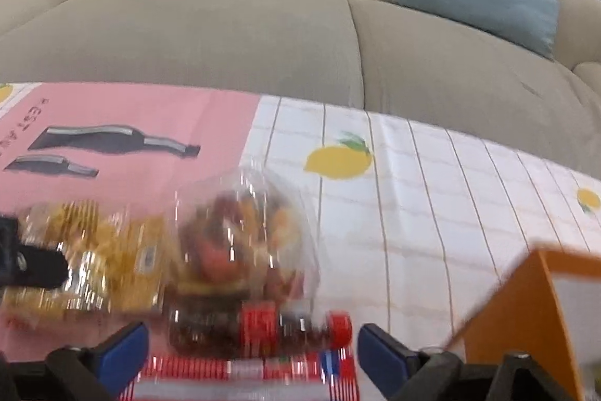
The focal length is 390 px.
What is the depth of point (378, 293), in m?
0.247
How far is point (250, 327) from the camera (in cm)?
19.7
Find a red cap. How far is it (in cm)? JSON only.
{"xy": [339, 325], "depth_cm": 20.8}
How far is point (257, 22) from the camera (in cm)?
57.3
